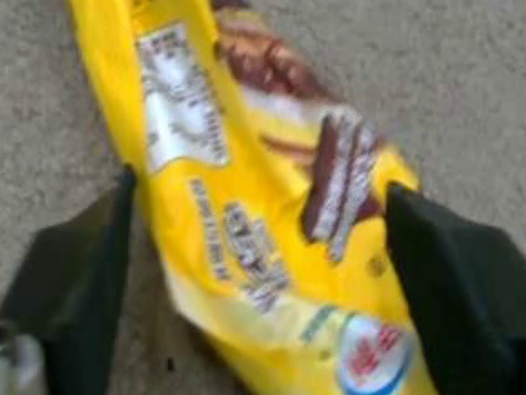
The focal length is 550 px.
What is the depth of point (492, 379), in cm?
8.9
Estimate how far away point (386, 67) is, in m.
0.207
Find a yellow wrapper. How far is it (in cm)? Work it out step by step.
Pixel: (264, 177)
Endpoints: (151, 228), (327, 92)
Size in the image = sqrt((327 - 151)^2 + (228 - 92)^2) = 222 px
Physical size: about 5.5 cm
Depth = focal length * physical size / size in the image = 550 * 5.5 / 222 = 13.6 cm
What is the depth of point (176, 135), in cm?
14.1
